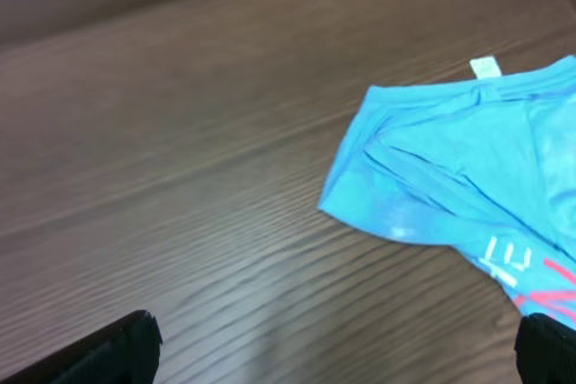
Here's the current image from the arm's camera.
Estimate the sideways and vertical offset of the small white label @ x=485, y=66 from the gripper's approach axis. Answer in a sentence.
To center the small white label @ x=485, y=66 on the tool axis, the gripper moves 140 millimetres right and 30 millimetres up.

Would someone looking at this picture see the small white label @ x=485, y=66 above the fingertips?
Yes.

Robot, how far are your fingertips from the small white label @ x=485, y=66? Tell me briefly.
Around 341 millimetres to the small white label @ x=485, y=66.

